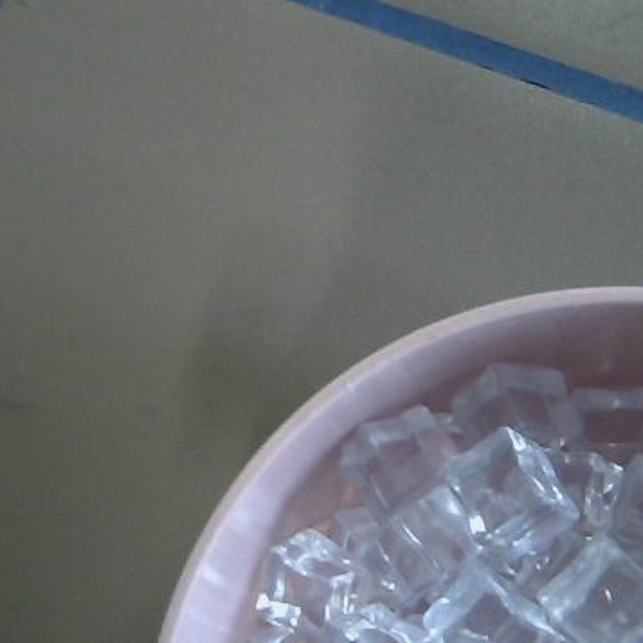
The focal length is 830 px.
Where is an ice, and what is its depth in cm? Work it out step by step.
Location: (521, 398)
Endpoints: (452, 404), (570, 404)
Size in the image = 570 − 452 = 118 px
Actual size ≈ 3.2 cm
Depth = focal length × actual size ÷ size in the image = 830 × 3.2 ÷ 118 = 22.5 cm
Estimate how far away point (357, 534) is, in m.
0.226
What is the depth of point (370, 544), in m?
0.221
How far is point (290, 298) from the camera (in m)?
0.283
